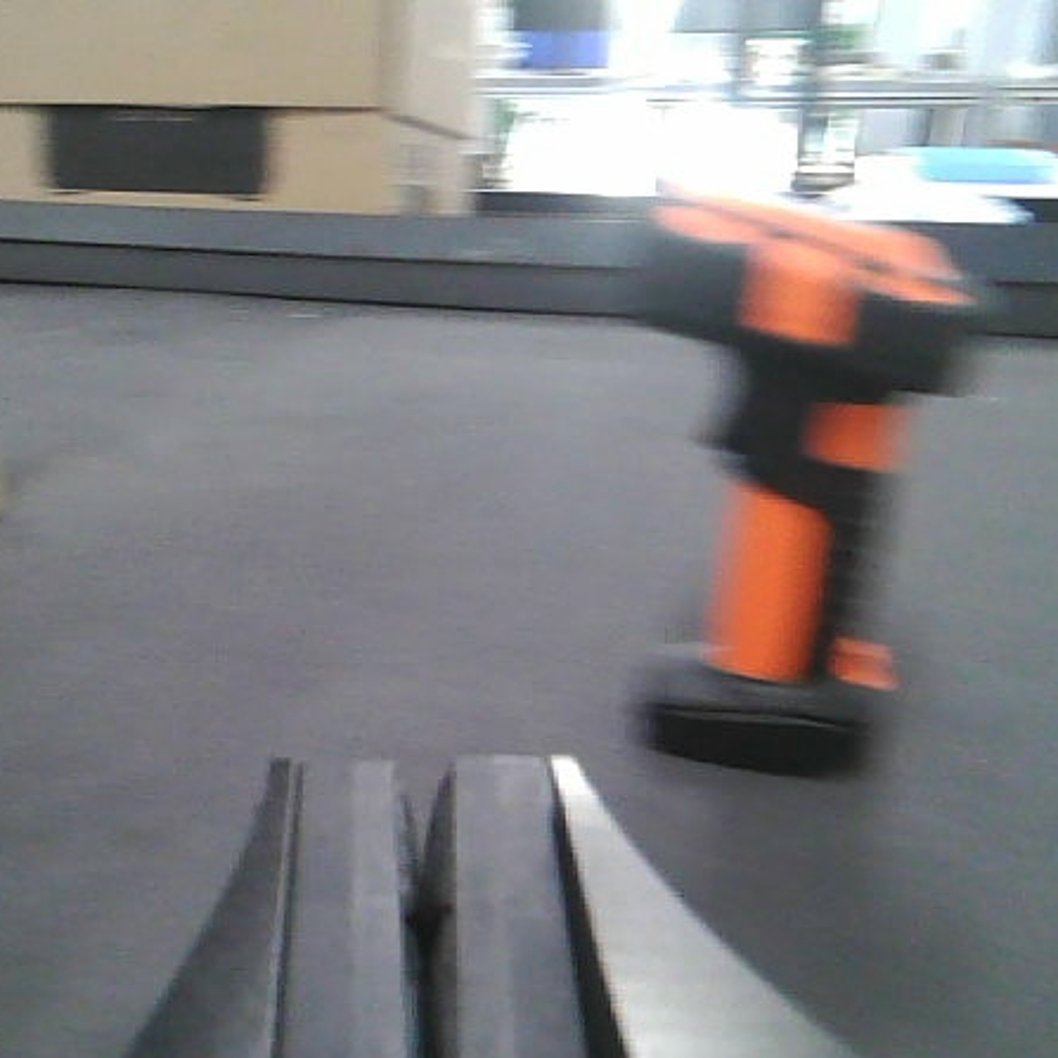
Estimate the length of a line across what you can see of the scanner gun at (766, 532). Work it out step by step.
Real size ≈ 17.0 cm
Edges: (720, 766), (831, 213)
Size in the image = √((831 − 720)² + (766 − 213)²) = 564 px
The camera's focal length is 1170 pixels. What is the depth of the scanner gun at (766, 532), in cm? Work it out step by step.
Distance from the camera = focal length × real size / size in the image = 1170 × 17.0 / 564 = 35.3 cm
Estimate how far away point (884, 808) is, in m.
0.352
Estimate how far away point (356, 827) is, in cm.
10.0
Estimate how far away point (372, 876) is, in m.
0.094
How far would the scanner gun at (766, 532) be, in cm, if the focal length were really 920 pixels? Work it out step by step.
Distance from the camera = focal length × real size / size in the image = 920 × 17.0 / 564 = 27.7 cm
